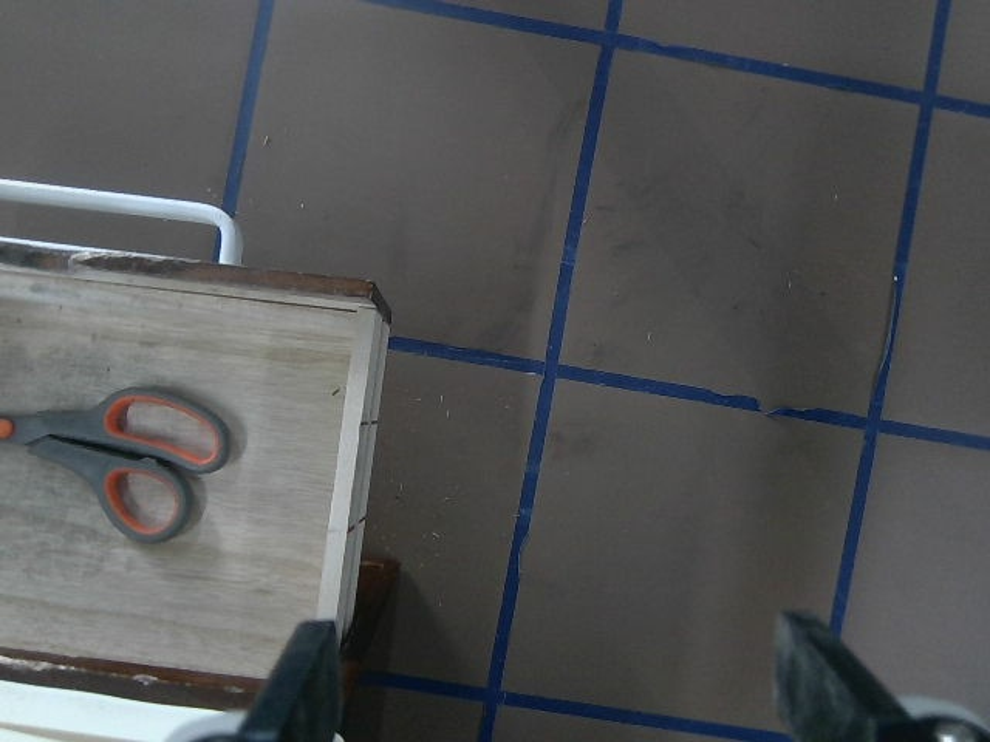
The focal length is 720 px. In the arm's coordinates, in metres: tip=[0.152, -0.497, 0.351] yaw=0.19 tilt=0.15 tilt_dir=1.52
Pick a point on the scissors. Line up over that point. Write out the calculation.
Scissors: at (90, 441)
Where the gripper would land: (502, 476)
Offset right in the picture ≈ -0.221 m
Offset up in the picture ≈ 0.035 m
Picture right, in the arm's axes = (cos(yaw), sin(yaw)) = (cos(0.19), sin(0.19)) = (0.982, 0.189)
Picture up, in the arm's axes = (-sin(yaw), cos(yaw)) = (-0.189, 0.982)
Move = offset right * picture right + offset up * picture up = -0.221 * (0.982, 0.189) + 0.035 * (-0.189, 0.982) = (-0.224, -0.007) m
New position = tip + move = (0.152, -0.497) + (-0.224, -0.007) = (-0.072, -0.504) m
Length of the move = sqrt((-0.224)^2 + (-0.007)^2) = 0.224 m
Lined up before moving (within 0.02 m)? 0.224 >= 0.02, so no
